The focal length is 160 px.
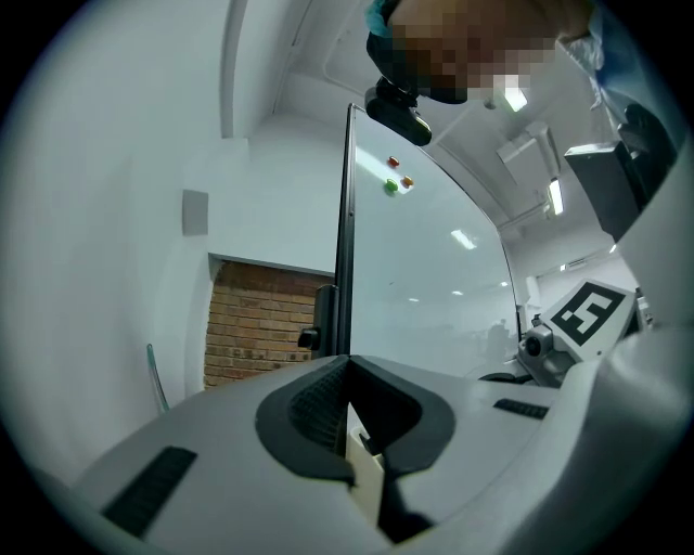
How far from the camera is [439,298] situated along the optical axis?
11.33 inches

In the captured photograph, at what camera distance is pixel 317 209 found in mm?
1073

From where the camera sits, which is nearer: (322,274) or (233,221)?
(233,221)

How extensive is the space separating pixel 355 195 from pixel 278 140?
143.3 cm

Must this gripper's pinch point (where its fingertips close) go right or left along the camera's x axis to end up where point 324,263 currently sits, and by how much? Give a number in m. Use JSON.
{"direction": "left", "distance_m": 0.153}

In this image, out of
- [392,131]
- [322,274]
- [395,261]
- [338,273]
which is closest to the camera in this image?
[338,273]

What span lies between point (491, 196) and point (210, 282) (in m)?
3.74

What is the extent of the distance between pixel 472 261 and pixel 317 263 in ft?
2.60

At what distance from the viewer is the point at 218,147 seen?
2.178ft

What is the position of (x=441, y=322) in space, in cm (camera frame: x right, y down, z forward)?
(17.4, 8.4, 27.5)

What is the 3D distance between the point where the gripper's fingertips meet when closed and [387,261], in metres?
0.16

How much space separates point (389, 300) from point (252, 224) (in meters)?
0.94

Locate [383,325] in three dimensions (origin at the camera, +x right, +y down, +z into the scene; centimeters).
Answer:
(4.6, 6.3, 20.7)

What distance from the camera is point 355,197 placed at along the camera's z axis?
0.786 feet

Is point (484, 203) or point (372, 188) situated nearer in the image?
point (372, 188)

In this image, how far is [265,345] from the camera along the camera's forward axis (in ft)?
2.72

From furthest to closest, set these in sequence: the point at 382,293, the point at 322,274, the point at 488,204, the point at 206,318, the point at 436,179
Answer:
the point at 488,204
the point at 322,274
the point at 206,318
the point at 436,179
the point at 382,293

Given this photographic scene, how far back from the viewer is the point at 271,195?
94.2 cm

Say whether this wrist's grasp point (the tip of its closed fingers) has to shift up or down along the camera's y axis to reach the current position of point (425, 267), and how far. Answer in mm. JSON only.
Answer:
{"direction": "up", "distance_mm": 72}

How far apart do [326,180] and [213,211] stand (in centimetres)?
84.7

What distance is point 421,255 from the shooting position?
0.29m

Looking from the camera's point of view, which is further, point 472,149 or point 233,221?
point 472,149

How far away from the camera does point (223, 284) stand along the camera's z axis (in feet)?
2.70

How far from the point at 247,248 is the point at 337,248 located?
822 mm

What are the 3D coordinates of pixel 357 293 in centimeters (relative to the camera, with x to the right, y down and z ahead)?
(1.1, 1.9, 19.9)

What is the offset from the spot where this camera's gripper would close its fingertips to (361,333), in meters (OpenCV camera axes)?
(0.008, 0.013, 0.078)

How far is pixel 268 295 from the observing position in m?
0.92
